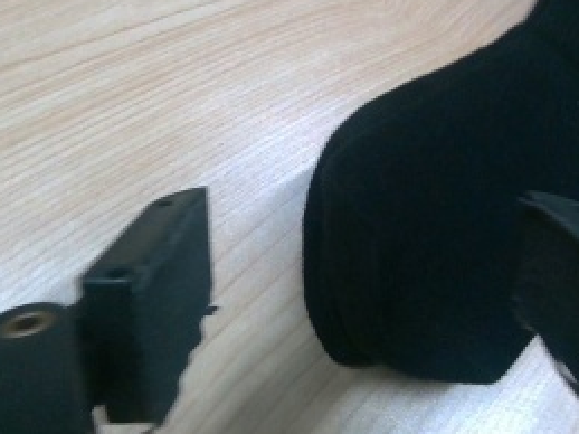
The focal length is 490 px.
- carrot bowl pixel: No carrot bowl in view.
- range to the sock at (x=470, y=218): 15.9 cm.
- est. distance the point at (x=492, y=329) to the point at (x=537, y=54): 13.2 cm.
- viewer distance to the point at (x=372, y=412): 13.1 cm.
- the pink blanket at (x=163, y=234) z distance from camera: Can't see any pink blanket.
